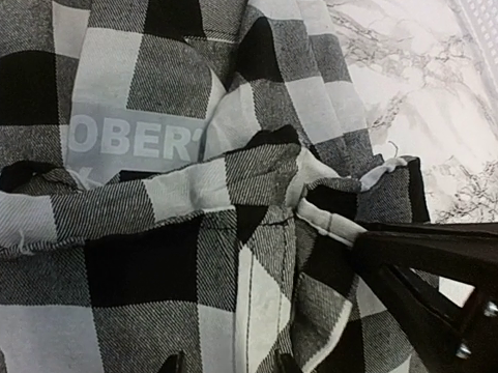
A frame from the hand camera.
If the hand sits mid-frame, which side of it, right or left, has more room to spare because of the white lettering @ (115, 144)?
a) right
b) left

a)

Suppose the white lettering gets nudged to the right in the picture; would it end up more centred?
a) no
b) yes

b)

